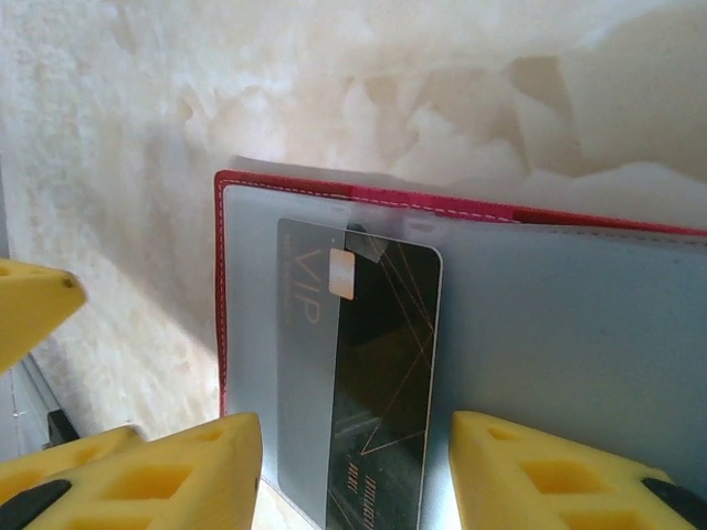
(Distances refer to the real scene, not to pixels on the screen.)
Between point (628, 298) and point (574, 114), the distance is 33mm.
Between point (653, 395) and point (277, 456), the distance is 107mm.
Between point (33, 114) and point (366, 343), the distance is 343mm.
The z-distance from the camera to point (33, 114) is 313mm.
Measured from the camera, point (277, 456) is 138mm away.
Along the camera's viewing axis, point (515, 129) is 83mm out.
